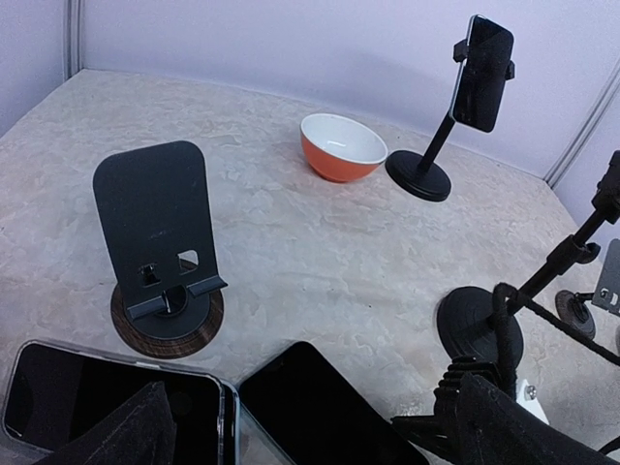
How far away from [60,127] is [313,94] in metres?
0.452

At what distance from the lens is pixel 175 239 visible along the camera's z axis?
19.9 centimetres

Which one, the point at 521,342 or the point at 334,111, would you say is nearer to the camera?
the point at 521,342

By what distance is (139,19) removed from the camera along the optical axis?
0.486 meters

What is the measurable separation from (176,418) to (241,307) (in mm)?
114

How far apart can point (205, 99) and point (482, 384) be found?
0.554 m

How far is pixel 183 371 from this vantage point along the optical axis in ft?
0.672

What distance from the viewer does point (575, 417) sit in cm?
27.2

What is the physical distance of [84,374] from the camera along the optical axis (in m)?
0.177

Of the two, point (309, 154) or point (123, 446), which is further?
point (309, 154)

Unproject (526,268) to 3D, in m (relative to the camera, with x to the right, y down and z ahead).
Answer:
(0.322, 0.054, 0.441)

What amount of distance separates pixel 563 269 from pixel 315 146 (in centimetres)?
29.3

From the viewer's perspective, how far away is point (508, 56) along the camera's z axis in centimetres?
34.7

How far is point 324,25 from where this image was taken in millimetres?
532

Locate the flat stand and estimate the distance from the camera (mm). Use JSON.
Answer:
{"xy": [160, 252], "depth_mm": 195}

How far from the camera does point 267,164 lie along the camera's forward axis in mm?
433

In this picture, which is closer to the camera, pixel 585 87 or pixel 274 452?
pixel 274 452

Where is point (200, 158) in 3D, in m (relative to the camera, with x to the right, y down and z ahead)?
(-0.065, -0.044, 0.190)
